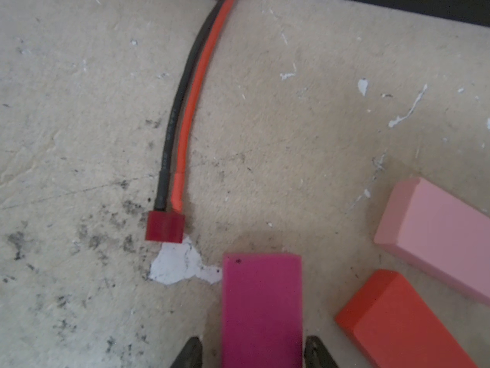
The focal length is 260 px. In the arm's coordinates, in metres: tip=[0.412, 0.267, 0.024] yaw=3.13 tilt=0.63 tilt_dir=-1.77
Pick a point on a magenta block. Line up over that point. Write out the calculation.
Magenta block: pixel (263, 295)
Going straight down, the gripper lands at: (249, 354)
Offset right in the picture ≈ 0.003 m
Offset up in the picture ≈ 0.021 m
Picture right, in the arm's axes = (cos(yaw), sin(yaw)) = (cos(3.13), sin(3.13)) = (-1.000, 0.012)
Picture up, in the arm's axes = (-sin(yaw), cos(yaw)) = (-0.012, -1.000)
Move = offset right × picture right + offset up × picture up = 0.003 × (-1.000, 0.012) + 0.021 × (-0.012, -1.000) = (-0.003, -0.021) m
New position = tip + move = (0.412, 0.267) + (-0.003, -0.021) = (0.409, 0.246) m
Distance to move = √((-0.003)² + (-0.021)²) = 0.021 m
Lined up already (within 0.02 m)? 0.021 ≥ 0.02, so no
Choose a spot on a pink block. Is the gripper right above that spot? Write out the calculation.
Pink block: pixel (453, 243)
Going straight down, the gripper lands at: (249, 354)
Offset right in the picture ≈ 0.083 m
Offset up in the picture ≈ 0.036 m
Picture right, in the arm's axes = (cos(yaw), sin(yaw)) = (cos(3.13), sin(3.13)) = (-1.000, 0.012)
Picture up, in the arm's axes = (-sin(yaw), cos(yaw)) = (-0.012, -1.000)
Move = offset right × picture right + offset up × picture up = 0.083 × (-1.000, 0.012) + 0.036 × (-0.012, -1.000) = (-0.083, -0.035) m
New position = tip + move = (0.412, 0.267) + (-0.083, -0.035) = (0.329, 0.232) m
Distance to move = √((-0.083)² + (-0.035)²) = 0.090 m
Lined up (within 0.02 m)? 0.090 ≥ 0.02, so no
